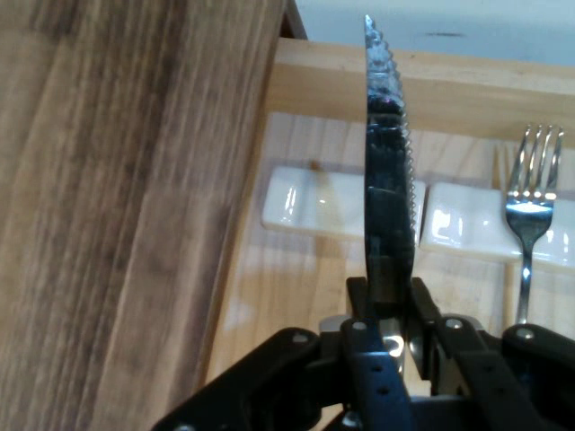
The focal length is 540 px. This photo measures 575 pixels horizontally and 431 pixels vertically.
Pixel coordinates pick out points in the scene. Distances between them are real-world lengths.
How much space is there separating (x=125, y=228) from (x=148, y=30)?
0.360ft

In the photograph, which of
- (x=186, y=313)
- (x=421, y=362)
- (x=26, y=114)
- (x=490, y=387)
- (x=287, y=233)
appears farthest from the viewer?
(x=287, y=233)

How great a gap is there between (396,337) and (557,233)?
0.200 metres

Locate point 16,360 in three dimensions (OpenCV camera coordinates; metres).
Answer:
(-0.141, 0.076, 0.286)

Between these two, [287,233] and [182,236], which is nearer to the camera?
[182,236]

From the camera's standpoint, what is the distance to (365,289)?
172 mm

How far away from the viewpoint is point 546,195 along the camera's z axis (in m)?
0.321

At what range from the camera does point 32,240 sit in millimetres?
295

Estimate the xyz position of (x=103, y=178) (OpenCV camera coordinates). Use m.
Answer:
(-0.098, -0.020, 0.292)

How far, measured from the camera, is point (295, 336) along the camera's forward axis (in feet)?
0.444

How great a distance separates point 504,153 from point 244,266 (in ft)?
0.624

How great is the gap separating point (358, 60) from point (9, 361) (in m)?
0.244

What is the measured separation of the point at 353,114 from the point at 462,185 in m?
0.085

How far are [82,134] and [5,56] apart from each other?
73 millimetres

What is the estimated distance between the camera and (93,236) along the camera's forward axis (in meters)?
0.288

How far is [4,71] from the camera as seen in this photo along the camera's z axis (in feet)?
1.038

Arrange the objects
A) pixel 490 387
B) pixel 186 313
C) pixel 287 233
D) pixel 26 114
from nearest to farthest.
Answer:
pixel 490 387 → pixel 186 313 → pixel 26 114 → pixel 287 233

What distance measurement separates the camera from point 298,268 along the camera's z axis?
14.76 inches

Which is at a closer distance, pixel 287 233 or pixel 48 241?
pixel 48 241

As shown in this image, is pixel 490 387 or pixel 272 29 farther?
pixel 272 29

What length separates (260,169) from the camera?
15.38 inches

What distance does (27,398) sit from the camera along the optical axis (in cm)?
28.1

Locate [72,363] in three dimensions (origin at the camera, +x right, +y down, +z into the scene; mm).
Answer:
(-110, 76, 279)
